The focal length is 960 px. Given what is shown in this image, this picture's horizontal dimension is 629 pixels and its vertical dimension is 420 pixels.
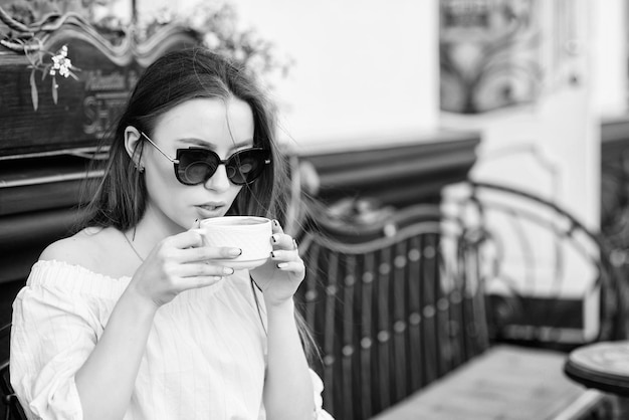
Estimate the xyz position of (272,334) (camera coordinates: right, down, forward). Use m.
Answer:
(-0.09, 0.26, 2.02)

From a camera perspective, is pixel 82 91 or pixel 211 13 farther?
pixel 211 13

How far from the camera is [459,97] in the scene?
5.99m

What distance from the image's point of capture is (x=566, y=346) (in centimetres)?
518

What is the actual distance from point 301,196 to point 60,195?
3.34 feet

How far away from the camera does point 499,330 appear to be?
4.87 meters

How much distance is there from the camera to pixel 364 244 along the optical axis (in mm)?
3553

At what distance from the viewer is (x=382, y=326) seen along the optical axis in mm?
3709

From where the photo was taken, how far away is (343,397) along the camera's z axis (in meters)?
3.45

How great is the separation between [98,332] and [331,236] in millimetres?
1692

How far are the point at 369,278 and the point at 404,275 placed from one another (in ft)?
1.03

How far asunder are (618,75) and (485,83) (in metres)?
3.41

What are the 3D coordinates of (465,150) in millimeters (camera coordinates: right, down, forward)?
(713, -282, 4512)

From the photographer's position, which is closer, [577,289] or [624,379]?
[624,379]

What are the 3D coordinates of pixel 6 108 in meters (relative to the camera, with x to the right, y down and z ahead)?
(-0.68, -0.22, 2.11)

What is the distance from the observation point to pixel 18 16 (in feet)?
7.23

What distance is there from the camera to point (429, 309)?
4.07 m

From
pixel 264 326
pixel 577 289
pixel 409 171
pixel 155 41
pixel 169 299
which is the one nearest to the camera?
pixel 169 299

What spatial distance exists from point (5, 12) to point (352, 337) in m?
1.89

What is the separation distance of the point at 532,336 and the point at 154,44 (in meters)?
2.99

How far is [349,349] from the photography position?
3.49m

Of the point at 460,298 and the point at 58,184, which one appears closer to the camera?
the point at 58,184

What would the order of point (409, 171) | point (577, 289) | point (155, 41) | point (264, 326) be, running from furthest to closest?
point (577, 289) → point (409, 171) → point (155, 41) → point (264, 326)
